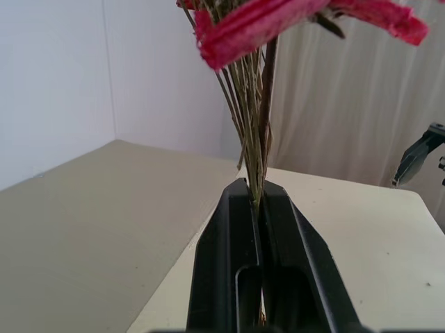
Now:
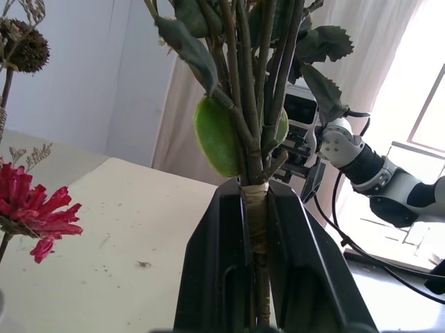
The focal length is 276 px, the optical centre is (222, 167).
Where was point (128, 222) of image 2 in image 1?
hidden
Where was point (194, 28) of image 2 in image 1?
moved
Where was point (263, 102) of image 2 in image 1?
moved
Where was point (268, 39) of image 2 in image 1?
moved
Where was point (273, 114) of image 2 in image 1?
moved
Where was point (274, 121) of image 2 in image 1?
moved
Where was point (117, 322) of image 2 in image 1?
out of view
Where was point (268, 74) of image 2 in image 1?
moved
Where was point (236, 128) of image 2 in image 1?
moved
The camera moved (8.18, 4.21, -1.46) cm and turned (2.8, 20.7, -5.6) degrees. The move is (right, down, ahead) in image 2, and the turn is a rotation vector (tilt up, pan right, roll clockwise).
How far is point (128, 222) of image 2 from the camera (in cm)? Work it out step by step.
Match in image 1: hidden, so can't triangulate
Depth by eye ≈ 47.0 cm
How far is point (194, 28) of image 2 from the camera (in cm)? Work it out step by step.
Match in image 1: it moved, so can't triangulate
Depth by eye ≈ 7.5 cm
